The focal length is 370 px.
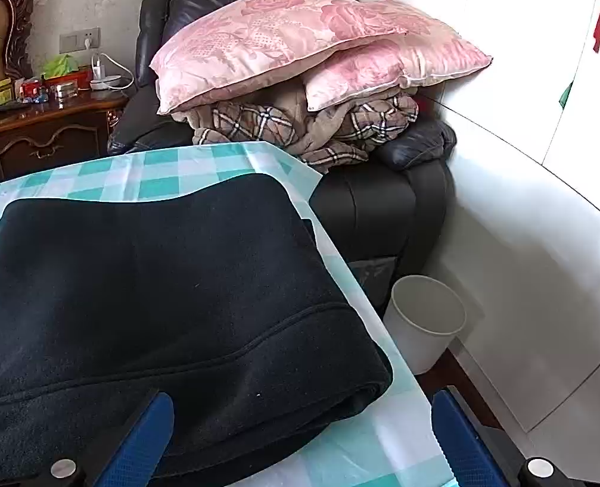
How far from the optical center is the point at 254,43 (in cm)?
71.9

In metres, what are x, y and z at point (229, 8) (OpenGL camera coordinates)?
(-0.192, 0.659, -0.844)

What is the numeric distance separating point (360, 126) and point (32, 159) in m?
1.029

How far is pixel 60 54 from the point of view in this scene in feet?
3.749

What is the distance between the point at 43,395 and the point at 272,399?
0.127 metres

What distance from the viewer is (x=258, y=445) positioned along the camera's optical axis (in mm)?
160

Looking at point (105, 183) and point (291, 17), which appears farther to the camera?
point (291, 17)

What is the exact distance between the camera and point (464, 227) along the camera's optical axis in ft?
3.402

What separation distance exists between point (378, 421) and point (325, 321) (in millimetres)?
104

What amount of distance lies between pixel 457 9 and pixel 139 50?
1076mm

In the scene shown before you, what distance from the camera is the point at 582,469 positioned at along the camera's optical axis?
1.961 feet

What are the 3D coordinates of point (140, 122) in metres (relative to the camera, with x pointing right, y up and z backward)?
(-0.374, 0.299, -0.780)

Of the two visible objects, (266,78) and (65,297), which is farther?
(266,78)

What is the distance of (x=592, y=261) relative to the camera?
638 mm

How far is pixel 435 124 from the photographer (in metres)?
0.995

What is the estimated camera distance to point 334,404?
0.170 m

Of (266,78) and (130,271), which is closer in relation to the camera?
(130,271)

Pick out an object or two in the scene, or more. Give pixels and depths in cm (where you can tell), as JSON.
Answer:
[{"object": "dark armchair", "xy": [380, 200], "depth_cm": 92.9}, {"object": "white bin", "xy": [428, 319]}]
